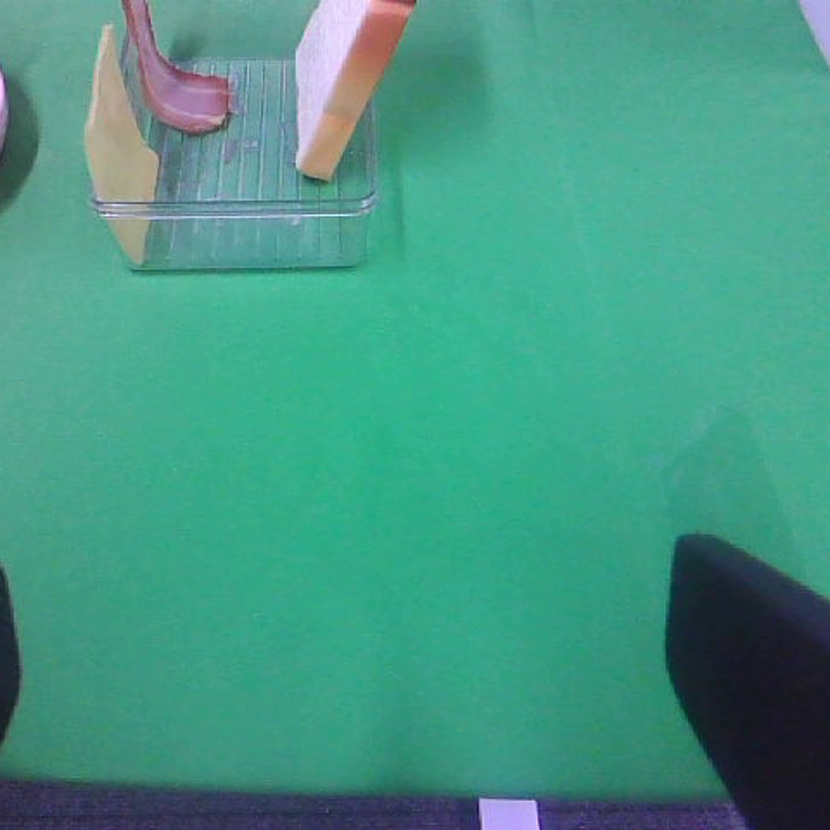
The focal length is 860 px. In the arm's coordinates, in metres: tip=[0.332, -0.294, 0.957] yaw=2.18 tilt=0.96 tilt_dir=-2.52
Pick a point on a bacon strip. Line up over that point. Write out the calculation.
Bacon strip: pixel (192, 102)
Going straight down, the gripper lands at: (324, 826)
Offset right in the image ≈ -0.074 m
Offset up in the image ≈ 0.375 m
Image right, in the arm's axes = (cos(yaw), sin(yaw)) = (cos(2.18), sin(2.18)) = (-0.572, 0.820)
Image up, in the arm's axes = (-sin(yaw), cos(yaw)) = (-0.820, -0.572)
Move = offset right × image right + offset up × image up = -0.074 × (-0.572, 0.820) + 0.375 × (-0.820, -0.572) = (-0.265, -0.275) m
Goal = tip + move = (0.332, -0.294) + (-0.265, -0.275) = (0.067, -0.569) m
Length of the move = √((-0.265)² + (-0.275)²) = 0.382 m
Lined up to begin with (within 0.02 m)? 0.382 ≥ 0.02, so no
